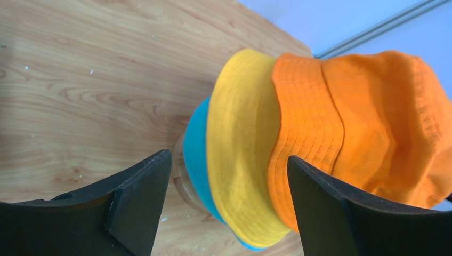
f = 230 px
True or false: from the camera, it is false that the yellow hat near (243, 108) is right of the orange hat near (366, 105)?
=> true
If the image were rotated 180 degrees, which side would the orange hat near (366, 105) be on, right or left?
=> left
